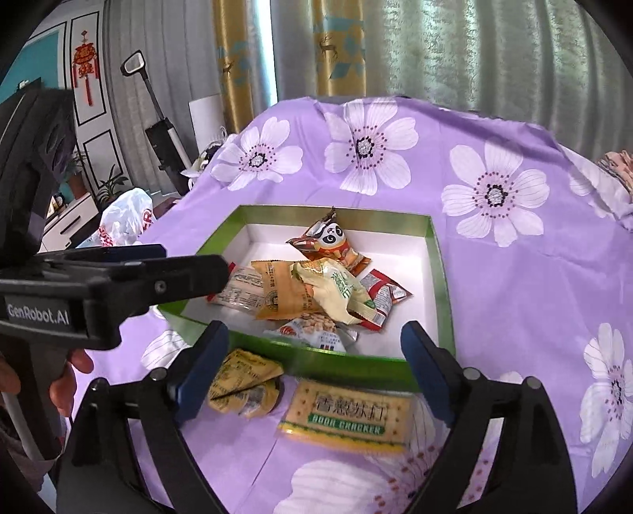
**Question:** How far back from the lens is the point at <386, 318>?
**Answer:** Close to 25.7 cm.

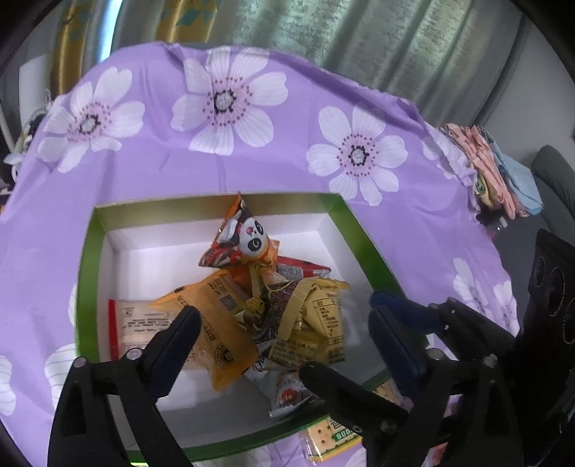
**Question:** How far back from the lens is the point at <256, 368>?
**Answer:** Close to 15.7 cm.

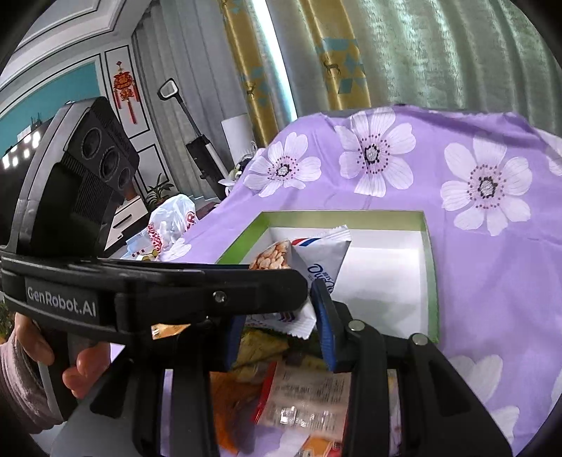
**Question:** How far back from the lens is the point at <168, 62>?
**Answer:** Close to 125.3 cm.

